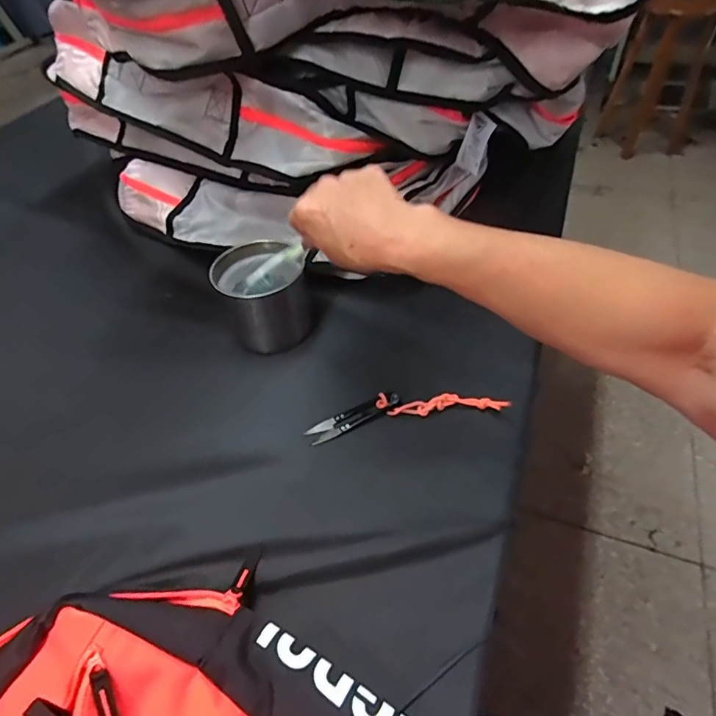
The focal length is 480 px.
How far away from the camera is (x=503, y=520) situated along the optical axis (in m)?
0.415

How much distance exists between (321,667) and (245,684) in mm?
50

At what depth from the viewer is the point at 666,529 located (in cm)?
114.4

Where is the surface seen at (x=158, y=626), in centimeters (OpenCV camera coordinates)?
(-13.6, 18.3, 33.1)

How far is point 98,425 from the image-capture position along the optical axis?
1.748 feet

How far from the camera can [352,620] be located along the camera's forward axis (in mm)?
367

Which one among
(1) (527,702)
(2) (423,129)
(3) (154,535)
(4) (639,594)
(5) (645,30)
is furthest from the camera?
(5) (645,30)

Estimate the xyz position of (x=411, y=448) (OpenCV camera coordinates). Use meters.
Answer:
(0.051, 0.087, 0.467)

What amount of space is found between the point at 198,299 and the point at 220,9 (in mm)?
312

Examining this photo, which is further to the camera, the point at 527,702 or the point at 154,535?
the point at 527,702

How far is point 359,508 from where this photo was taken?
0.437 m

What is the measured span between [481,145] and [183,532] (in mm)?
520

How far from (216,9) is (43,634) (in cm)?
51.6

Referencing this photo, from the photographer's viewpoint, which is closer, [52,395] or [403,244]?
[403,244]

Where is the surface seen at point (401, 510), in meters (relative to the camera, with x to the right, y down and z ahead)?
(0.038, 0.136, 0.432)

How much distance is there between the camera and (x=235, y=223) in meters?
0.686

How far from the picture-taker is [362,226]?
364 millimetres

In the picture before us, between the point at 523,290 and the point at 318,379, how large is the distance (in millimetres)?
301

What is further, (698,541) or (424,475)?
(698,541)

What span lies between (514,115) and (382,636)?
547mm

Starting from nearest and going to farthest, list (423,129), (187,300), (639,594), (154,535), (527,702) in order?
(154,535), (423,129), (187,300), (527,702), (639,594)

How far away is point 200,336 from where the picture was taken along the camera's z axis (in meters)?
0.581

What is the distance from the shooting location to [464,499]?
42.7cm
